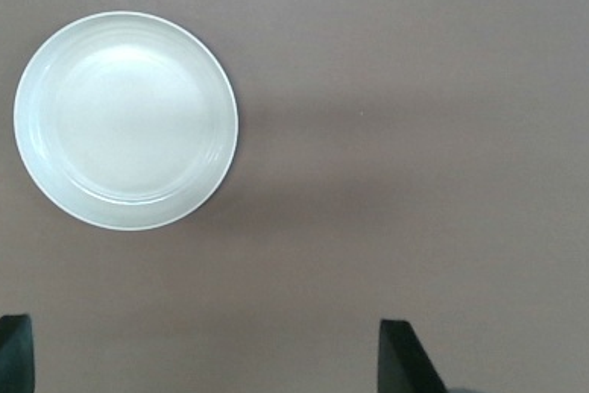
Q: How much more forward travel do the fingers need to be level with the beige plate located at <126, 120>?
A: About 0.380 metres.
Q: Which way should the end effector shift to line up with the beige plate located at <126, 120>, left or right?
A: Left.
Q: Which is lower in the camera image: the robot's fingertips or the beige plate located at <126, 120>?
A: The robot's fingertips.
